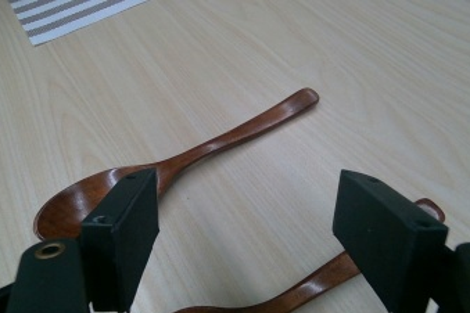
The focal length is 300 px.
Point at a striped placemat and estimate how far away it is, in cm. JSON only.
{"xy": [51, 17], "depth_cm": 27.8}
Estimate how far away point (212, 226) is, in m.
0.164
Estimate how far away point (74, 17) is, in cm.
27.6
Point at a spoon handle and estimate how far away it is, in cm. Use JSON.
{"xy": [298, 103], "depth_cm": 19.9}
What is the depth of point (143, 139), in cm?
19.7
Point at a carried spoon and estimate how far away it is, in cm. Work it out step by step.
Location: (70, 205)
Edge pixels: (35, 229), (315, 92)
Span in the image = √((315 − 35)² + (229 − 92)²) = 312 px
Real span ≈ 18.3 cm
Depth = focal length × real span ÷ span in the image = 300 × 18.3 ÷ 312 = 17.6 cm
